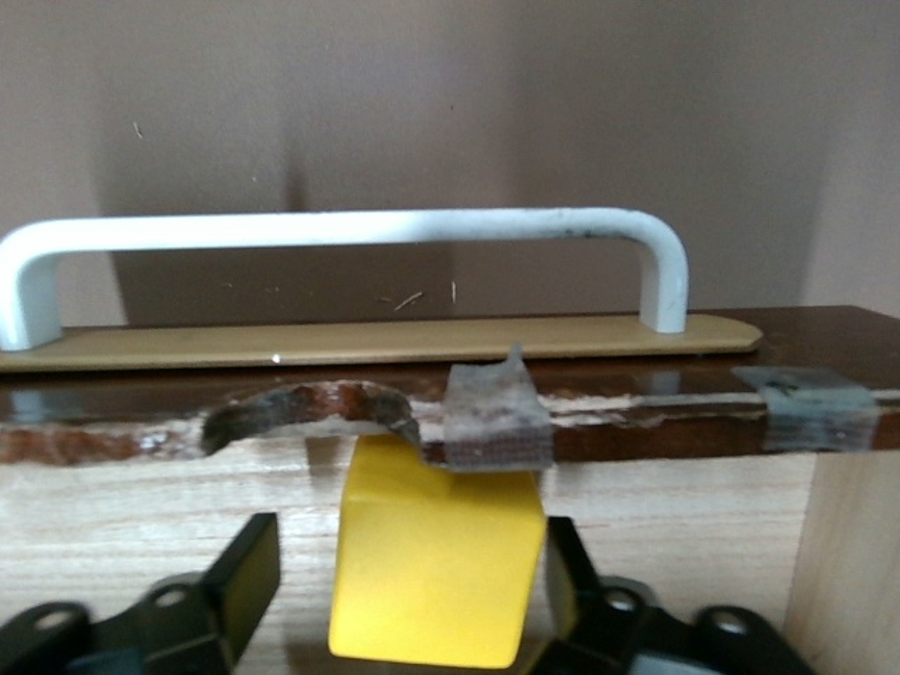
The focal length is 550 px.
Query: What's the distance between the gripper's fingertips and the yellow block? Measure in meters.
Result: 0.031 m
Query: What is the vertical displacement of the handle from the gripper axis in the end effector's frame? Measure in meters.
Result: 0.085 m up
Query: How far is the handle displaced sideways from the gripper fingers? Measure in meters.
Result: 0.090 m left
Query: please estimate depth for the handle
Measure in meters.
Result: 0.128 m
